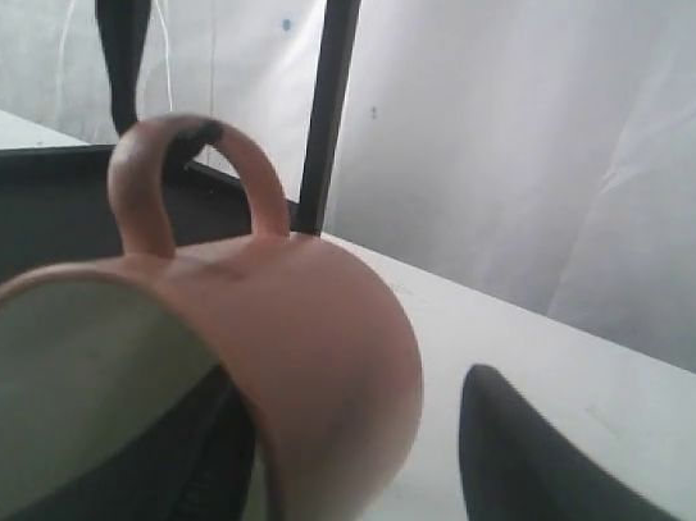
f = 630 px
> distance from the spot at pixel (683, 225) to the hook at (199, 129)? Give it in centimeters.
51.1 centimetres.
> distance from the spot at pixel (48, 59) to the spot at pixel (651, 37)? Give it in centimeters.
64.7 centimetres.
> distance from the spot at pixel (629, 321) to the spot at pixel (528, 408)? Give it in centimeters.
56.0 centimetres.
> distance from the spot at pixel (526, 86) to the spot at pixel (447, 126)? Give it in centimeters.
7.9 centimetres.
